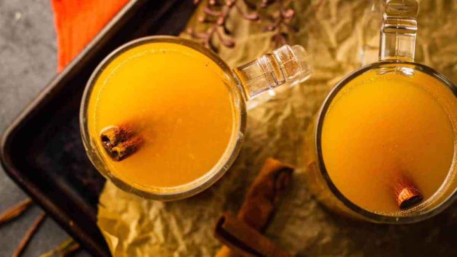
Question: I'm curious how long the clear glass mug near (238, 90) is. [cm] Roughly is fine. Return JSON.
Answer: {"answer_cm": 12}

Question: Tell me the width of the thick glass rim near (170, 190) in the real world. [cm] Roughly is fine. Return JSON.
Answer: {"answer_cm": 9}

Question: how far the thick glass rim near (170, 190) from the cinnamon stick floating in drink near (121, 140)
[cm] Roughly is fine. Return JSON.
Answer: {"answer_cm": 4}

Question: Planning a pinch grasp: is the clear glass mug near (238, 90) narrower than the 6 cm finger gap? Return JSON.
Answer: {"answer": false}

Question: What's the depth of the glass mug handle near (274, 70) in this frame? [cm] Roughly is fine. Return JSON.
Answer: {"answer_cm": 38}

